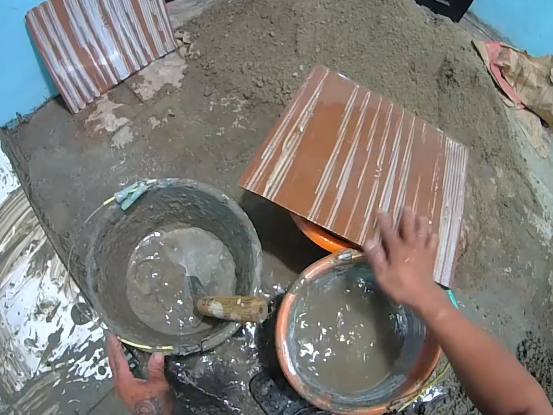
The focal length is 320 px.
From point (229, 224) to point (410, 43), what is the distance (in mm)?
704

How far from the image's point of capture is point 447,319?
369 millimetres

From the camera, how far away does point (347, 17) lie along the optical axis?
81.3cm

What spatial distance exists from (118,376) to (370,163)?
54.1cm

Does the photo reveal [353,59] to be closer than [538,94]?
Yes

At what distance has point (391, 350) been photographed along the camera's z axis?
21.04 inches

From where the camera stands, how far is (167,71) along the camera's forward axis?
2.942ft

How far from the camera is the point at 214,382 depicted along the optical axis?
0.561m

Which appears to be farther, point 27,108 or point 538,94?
point 538,94

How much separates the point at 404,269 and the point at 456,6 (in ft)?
5.421

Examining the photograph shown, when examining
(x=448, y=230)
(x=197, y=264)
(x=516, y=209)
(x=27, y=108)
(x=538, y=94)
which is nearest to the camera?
(x=448, y=230)

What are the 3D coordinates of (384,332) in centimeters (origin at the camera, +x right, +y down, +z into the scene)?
(19.9, 23.6, 54.8)

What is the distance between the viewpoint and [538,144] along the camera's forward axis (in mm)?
1027

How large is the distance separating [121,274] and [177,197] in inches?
7.14

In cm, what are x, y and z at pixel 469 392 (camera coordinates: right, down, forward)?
(24.1, 23.8, 30.7)

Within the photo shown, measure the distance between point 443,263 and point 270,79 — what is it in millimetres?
662

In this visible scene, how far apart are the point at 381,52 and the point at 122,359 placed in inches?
36.17

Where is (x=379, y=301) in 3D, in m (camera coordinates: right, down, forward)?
(0.194, 0.179, 0.574)

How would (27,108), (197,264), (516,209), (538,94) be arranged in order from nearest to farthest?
(197,264), (27,108), (516,209), (538,94)

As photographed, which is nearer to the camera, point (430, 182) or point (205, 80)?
point (430, 182)

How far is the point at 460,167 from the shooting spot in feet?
1.989

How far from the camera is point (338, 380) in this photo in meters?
0.502

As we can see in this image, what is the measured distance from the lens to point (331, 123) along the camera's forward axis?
1.921ft
